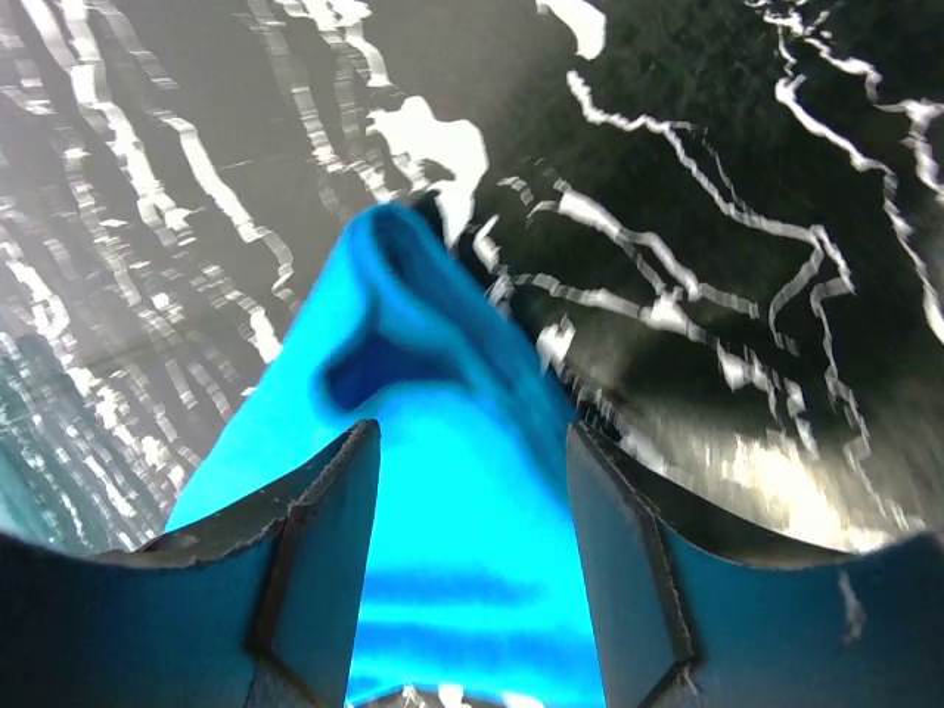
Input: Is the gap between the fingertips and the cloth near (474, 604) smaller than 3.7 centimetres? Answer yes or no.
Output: No.
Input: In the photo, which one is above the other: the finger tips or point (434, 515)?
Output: The finger tips.
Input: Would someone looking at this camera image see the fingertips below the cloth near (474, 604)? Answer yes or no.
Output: No.
